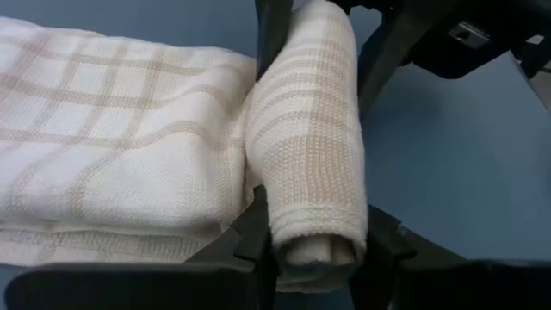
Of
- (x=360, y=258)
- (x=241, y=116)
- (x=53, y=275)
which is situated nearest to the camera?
(x=53, y=275)

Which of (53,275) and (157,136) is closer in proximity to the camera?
(53,275)

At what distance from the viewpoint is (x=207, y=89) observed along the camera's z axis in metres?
0.137

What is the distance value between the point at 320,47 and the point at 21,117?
141 mm

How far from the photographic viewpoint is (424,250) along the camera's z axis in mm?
62

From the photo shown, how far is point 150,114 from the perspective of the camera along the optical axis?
13.5 centimetres

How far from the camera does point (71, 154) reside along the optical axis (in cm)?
11.8

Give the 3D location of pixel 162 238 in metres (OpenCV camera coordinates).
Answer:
(-0.048, 0.033, 0.114)

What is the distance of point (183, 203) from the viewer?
104mm

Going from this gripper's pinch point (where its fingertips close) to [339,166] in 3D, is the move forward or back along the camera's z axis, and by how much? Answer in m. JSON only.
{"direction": "back", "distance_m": 0.027}

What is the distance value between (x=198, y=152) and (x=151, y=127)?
0.031m

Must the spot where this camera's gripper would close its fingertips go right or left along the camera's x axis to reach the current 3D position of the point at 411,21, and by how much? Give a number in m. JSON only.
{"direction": "right", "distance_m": 0.040}

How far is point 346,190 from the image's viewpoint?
3.07 inches

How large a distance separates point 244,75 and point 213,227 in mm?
84

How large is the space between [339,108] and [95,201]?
0.096 metres

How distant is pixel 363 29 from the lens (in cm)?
19.7

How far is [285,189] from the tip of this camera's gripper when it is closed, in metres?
0.033

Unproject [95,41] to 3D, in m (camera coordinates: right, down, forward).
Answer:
(-0.105, -0.067, 0.159)

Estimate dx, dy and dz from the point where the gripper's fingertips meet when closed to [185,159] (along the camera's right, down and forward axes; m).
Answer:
(-0.048, -0.018, 0.004)

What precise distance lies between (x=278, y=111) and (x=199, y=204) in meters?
0.045

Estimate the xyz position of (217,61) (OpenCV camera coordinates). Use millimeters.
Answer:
(-34, -53, 154)

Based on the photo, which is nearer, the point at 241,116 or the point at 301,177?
the point at 301,177

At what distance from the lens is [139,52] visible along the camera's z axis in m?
0.155

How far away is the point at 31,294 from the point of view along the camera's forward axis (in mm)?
34

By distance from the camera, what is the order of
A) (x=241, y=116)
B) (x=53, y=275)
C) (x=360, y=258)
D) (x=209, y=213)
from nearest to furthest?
(x=53, y=275) < (x=360, y=258) < (x=209, y=213) < (x=241, y=116)
